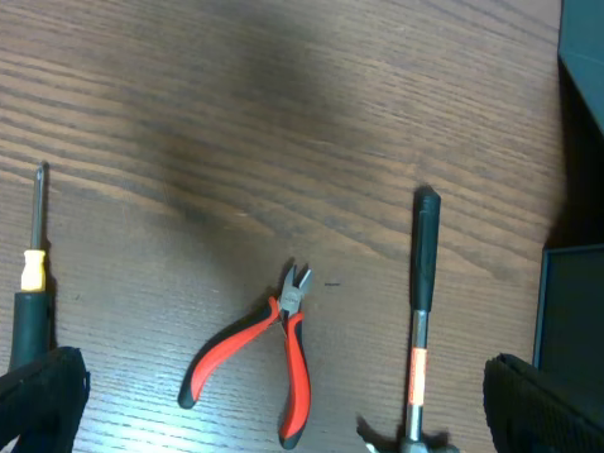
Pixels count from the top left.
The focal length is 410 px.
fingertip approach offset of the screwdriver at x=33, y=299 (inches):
4.5
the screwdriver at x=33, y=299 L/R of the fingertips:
left
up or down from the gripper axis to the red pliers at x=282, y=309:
down
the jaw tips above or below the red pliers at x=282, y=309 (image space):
below
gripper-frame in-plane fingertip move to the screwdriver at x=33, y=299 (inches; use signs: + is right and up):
[-5.5, -2.4]
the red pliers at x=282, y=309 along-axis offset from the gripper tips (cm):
14.1
